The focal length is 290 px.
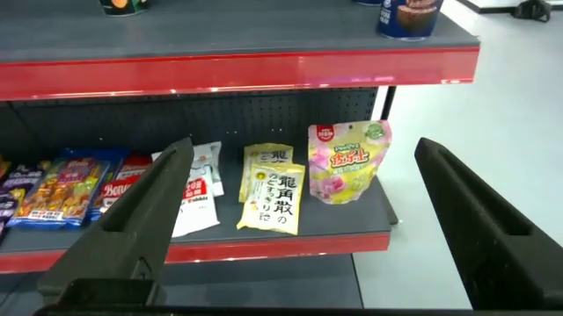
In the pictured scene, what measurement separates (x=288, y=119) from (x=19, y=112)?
66.6 cm

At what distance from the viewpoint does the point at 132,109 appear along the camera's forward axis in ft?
2.354

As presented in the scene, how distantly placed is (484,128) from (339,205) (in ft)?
4.721

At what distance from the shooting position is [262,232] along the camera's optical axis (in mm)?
634

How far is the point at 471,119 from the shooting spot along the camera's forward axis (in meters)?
1.714

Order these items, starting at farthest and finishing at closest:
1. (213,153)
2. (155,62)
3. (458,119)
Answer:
(458,119), (213,153), (155,62)

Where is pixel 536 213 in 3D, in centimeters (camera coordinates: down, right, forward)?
(24.2, 113.3, 131.2)

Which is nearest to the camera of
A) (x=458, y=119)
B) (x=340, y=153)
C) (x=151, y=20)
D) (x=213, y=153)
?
(x=151, y=20)

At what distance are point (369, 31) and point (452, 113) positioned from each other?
166.4 cm

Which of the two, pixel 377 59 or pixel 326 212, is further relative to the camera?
pixel 326 212

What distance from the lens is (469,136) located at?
161.8 cm

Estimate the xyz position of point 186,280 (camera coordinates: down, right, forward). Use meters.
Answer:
(0.403, -0.322, 0.963)

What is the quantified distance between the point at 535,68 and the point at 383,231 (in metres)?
2.277

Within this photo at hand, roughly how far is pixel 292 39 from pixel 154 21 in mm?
208

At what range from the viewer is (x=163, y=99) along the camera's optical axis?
2.315 ft

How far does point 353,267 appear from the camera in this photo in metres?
1.005

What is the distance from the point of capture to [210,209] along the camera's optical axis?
25.77 inches

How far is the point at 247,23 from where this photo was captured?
38.9 centimetres

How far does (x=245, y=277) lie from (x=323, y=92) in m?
0.657

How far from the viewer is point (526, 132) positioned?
1659 mm

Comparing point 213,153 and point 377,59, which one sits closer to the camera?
point 377,59

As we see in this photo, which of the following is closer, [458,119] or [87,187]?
[87,187]

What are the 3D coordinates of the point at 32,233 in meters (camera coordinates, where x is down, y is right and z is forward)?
(0.162, -0.557, 0.637)
